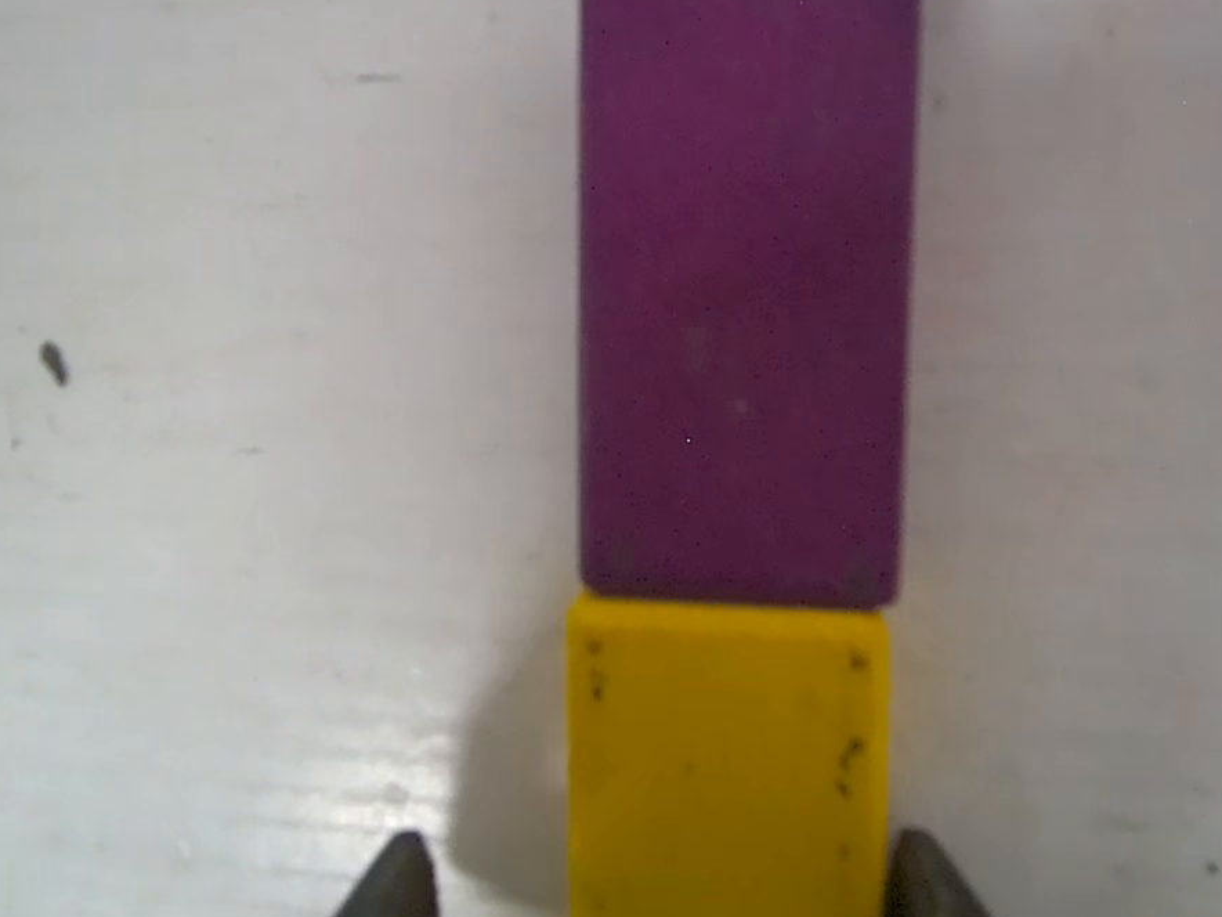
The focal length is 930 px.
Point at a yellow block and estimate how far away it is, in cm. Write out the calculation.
Location: (731, 721)
Endpoints: (571, 893), (882, 893)
Span in pixels = 882 - 571 = 311 px
Actual span ≈ 2.8 cm
Distance from the camera = focal length · actual span / span in pixels = 930 · 2.8 / 311 = 8.4 cm
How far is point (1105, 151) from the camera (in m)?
0.09
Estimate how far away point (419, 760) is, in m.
0.10
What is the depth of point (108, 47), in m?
0.10
